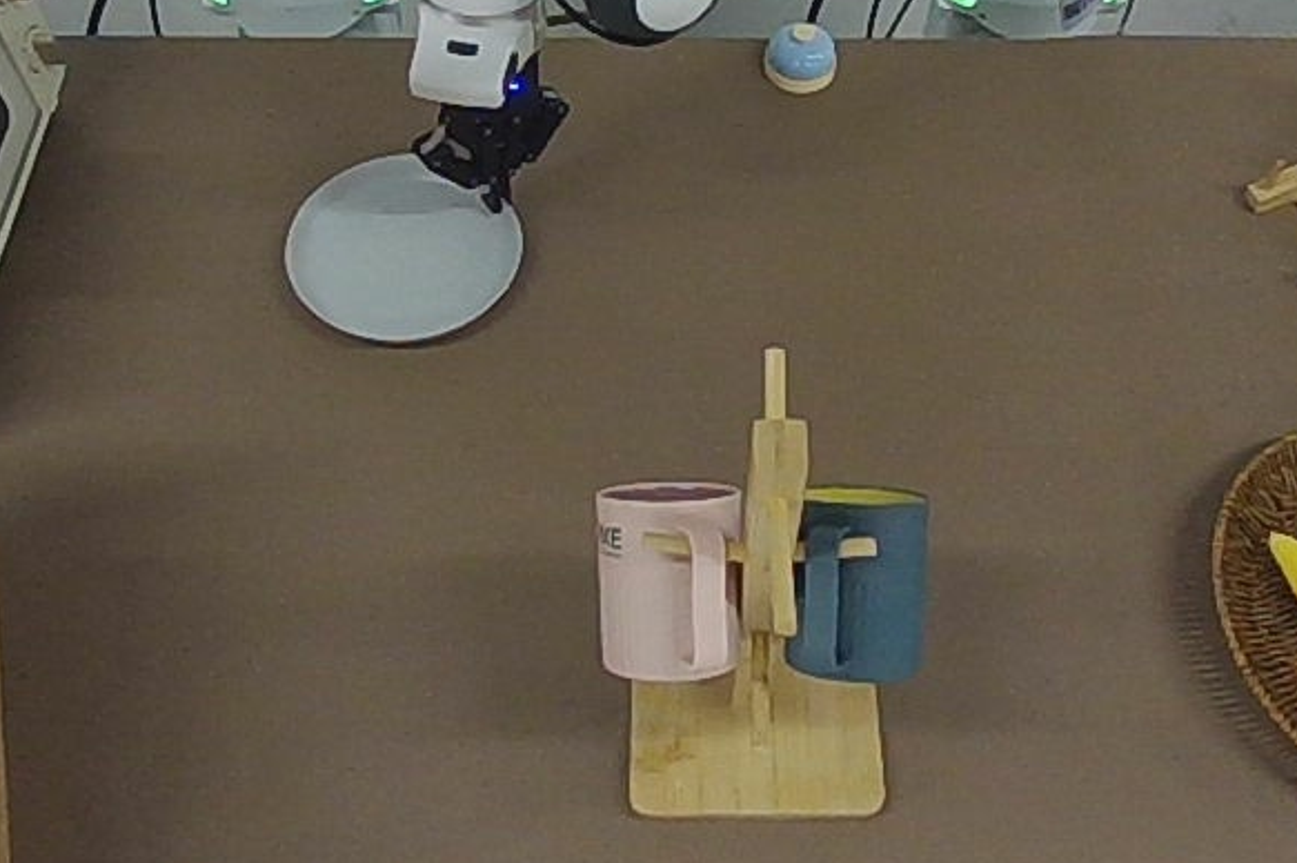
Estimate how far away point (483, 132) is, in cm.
103.0
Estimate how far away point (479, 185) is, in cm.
109.0
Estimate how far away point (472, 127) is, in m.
1.03
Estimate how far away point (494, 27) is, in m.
0.93
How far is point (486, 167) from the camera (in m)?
1.07
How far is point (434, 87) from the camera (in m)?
0.92
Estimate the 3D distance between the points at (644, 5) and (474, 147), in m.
0.24
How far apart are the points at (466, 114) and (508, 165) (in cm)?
9.2
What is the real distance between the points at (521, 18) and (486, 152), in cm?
14.6
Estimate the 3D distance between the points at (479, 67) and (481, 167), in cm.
15.5
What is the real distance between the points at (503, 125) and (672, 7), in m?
0.23
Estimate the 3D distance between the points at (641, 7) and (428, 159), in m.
0.25
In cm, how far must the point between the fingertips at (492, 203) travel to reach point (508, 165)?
5.3
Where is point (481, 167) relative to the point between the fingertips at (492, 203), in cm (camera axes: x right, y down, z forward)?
0.0, -2.4, -6.2
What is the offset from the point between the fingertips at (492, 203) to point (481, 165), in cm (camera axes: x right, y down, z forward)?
0.1, -2.5, -6.7
